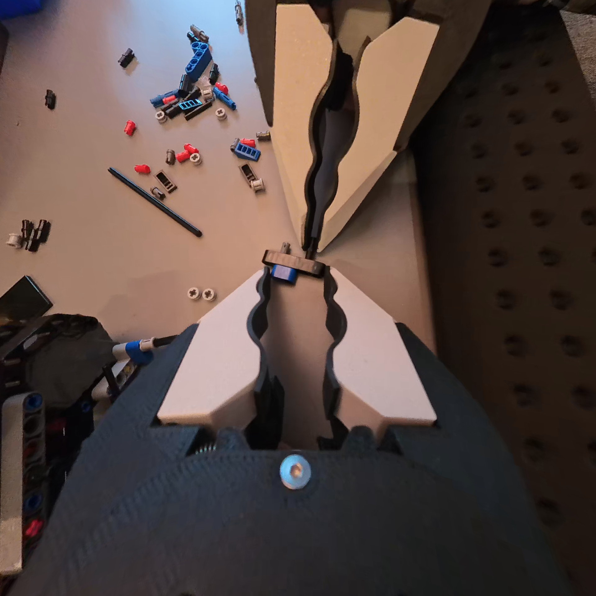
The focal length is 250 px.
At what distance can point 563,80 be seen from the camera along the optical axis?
5.90 inches

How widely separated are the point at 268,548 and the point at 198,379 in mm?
43

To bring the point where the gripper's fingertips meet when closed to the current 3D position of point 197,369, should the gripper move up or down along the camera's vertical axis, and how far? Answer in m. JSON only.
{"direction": "down", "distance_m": 0.037}

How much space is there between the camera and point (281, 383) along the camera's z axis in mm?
144

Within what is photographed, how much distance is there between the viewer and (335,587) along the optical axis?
37 millimetres

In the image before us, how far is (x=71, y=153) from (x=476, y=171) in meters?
0.295

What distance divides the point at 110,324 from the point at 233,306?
11.5 cm

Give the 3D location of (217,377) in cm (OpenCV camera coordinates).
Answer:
(-2.4, 2.3, 7.3)

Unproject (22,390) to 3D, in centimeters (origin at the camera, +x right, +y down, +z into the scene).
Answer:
(-10.9, 3.7, 9.9)

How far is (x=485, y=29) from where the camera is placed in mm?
165

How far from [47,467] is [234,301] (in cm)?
8.4

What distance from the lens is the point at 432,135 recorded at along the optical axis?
6.15 inches

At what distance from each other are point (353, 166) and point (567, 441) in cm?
15.3

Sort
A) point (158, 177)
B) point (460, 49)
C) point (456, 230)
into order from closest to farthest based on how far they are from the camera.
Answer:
point (460, 49) → point (456, 230) → point (158, 177)

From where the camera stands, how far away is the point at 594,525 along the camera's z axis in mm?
98

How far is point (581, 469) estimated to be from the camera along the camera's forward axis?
10.3 centimetres

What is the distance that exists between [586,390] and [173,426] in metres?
0.165

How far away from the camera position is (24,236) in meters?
0.182

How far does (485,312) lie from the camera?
4.87 inches

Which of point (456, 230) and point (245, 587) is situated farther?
point (456, 230)

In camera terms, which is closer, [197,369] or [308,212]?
[197,369]

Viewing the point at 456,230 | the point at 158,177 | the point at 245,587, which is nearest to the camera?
the point at 245,587

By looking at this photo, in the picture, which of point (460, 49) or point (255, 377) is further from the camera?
point (460, 49)

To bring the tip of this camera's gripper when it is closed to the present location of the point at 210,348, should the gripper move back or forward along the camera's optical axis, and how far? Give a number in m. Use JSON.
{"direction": "back", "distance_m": 0.069}

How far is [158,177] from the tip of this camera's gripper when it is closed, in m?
0.129

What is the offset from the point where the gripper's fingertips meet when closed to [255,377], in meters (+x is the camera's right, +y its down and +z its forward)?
(-0.012, 0.038, -0.079)

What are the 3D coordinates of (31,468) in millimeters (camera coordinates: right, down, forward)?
(-93, 59, 87)
